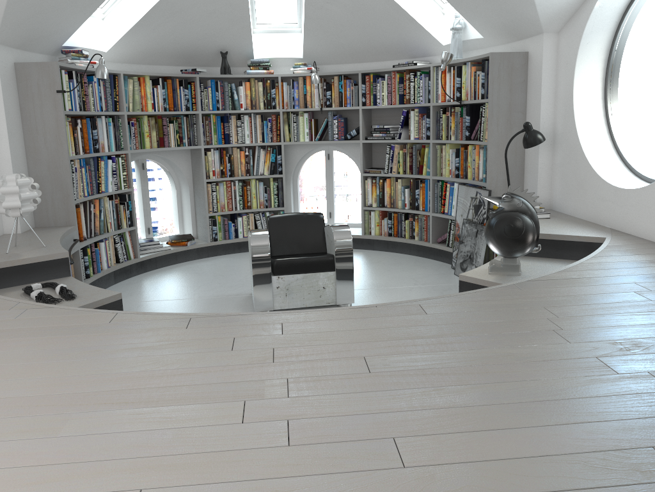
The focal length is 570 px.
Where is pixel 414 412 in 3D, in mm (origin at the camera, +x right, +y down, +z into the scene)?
(246, 520, 1610)

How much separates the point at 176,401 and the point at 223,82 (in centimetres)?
521

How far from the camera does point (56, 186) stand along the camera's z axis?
481cm

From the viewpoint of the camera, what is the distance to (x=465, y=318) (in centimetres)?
234

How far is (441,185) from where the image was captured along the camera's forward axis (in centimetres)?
598

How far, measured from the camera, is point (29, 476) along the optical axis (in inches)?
53.8

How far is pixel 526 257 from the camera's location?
13.2ft

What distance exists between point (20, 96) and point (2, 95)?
27 cm

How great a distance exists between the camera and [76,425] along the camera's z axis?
62.9 inches

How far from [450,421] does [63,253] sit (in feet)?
10.3

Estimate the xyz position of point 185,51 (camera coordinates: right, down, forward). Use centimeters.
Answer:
(-156, -194, 622)

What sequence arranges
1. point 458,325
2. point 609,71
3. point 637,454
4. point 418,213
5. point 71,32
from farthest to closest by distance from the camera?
point 418,213 → point 71,32 → point 609,71 → point 458,325 → point 637,454

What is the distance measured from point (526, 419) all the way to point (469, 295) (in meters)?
1.12

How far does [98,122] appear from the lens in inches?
212

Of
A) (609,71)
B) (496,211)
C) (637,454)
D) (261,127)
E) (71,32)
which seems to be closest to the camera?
(637,454)

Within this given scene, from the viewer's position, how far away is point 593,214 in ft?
14.1

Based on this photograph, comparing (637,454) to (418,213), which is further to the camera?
(418,213)

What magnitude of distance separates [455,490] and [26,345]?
1.73 metres

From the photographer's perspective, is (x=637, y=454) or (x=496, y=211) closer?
(x=637, y=454)

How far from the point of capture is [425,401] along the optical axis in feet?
5.48

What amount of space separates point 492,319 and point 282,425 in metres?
1.12

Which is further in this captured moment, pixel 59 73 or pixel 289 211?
pixel 289 211

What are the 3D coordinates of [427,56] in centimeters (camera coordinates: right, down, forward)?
(110, -189, 623)
